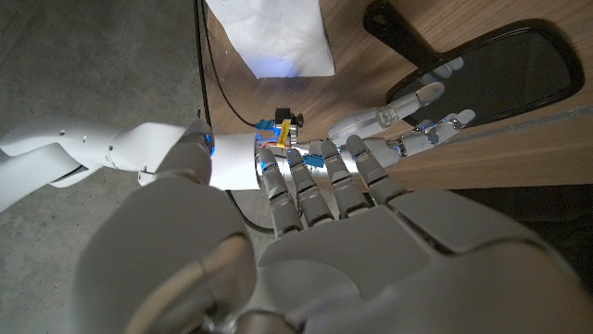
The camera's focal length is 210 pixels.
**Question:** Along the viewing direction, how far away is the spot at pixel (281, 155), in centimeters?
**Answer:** about 26.0 cm

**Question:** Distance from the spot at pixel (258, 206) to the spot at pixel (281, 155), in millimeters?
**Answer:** about 793 mm

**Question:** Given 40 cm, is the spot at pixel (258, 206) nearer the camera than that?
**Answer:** no

